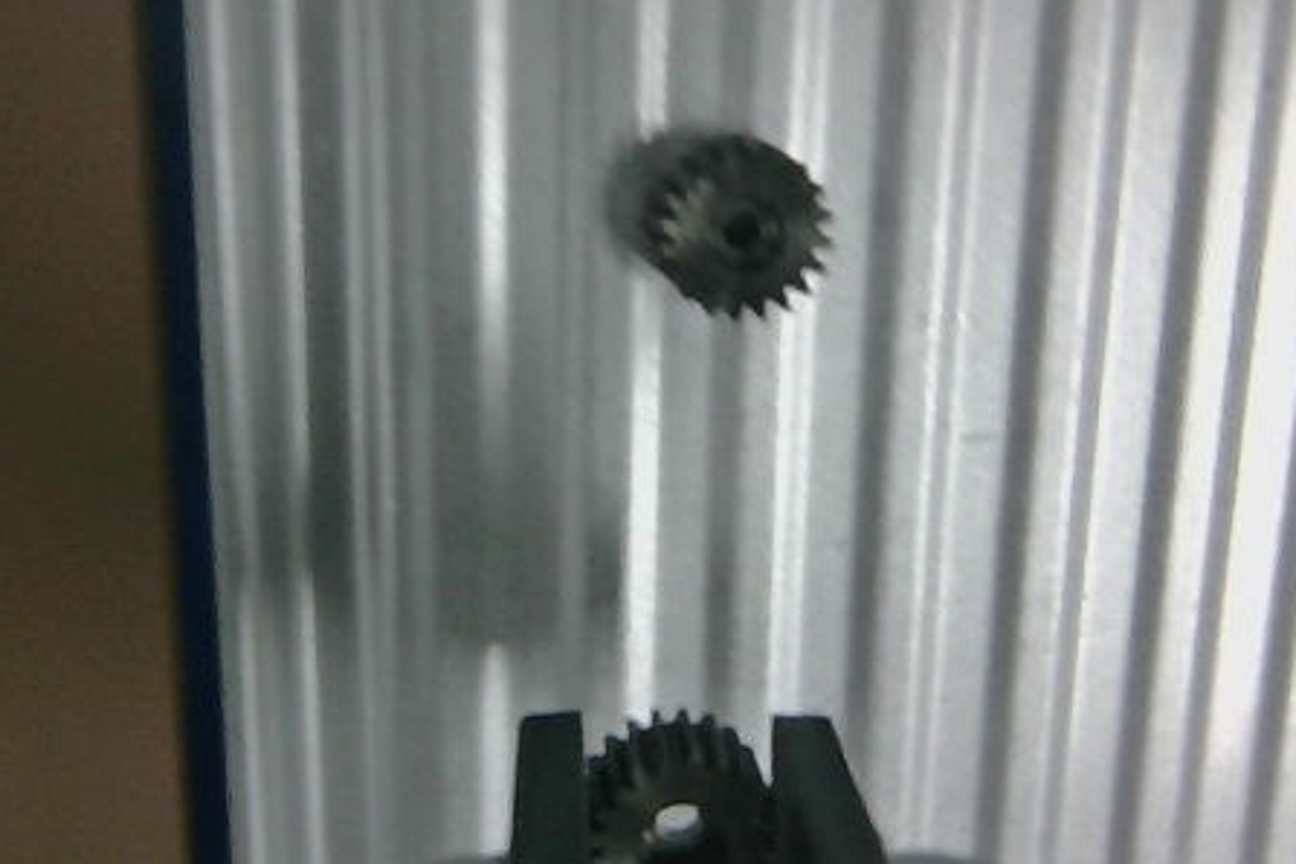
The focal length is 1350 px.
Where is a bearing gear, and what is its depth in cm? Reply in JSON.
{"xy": [676, 790], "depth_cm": 14.1}
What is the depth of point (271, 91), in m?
0.171
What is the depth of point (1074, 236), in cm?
18.1
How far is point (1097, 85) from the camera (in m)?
0.177
